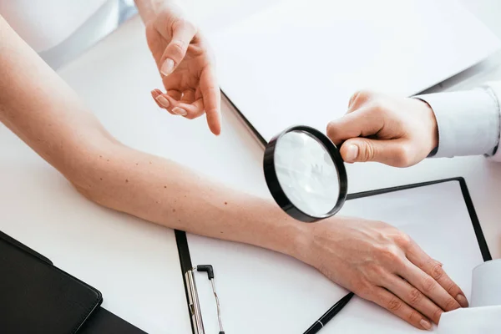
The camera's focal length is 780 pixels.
(1) In terms of distance to the camera, which is greater: the magnifying glass or the spot at pixel (306,45)?
Solution: spot at pixel (306,45)
(2) In terms of distance to the camera, which is greater: the spot at pixel (419,28) or the spot at pixel (407,262)?
Solution: spot at pixel (419,28)
(3) Length of the straight line joining the spot at pixel (306,45) and the magnifying glass @ (306,174), in cm? Roughly is fine.
Solution: 33
(4) depth from camera for the spot at pixel (37,163)
I need it in cm. Roughly is fine.
Solution: 90
